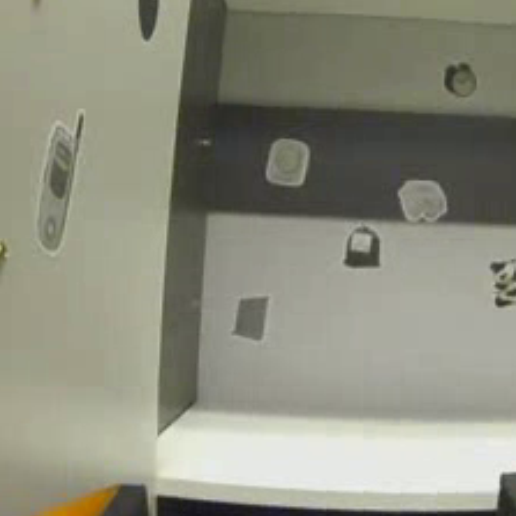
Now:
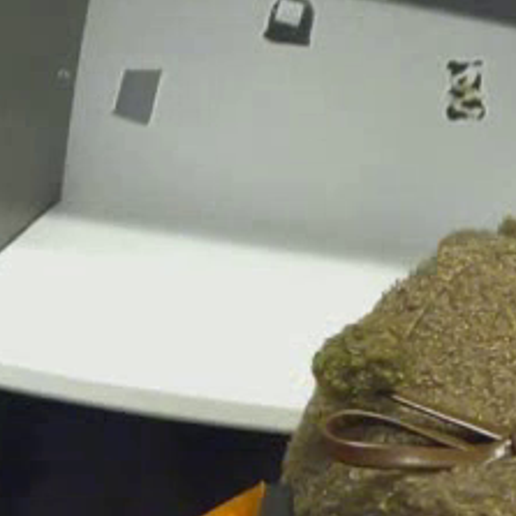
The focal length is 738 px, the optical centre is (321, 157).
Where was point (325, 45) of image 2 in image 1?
[391, 264]
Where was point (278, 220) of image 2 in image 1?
[375, 402]
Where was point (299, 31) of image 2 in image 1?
[370, 256]
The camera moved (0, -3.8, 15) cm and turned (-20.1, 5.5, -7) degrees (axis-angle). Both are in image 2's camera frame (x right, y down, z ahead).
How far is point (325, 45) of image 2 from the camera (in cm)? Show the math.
In image 1: (391, 264)
Lens distortion: too large to triangulate
Estimated depth ≈ 55.0 cm
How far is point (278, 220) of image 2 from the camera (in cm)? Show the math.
In image 1: (375, 402)
Lens distortion: too large to triangulate
Estimated depth ≈ 58.3 cm
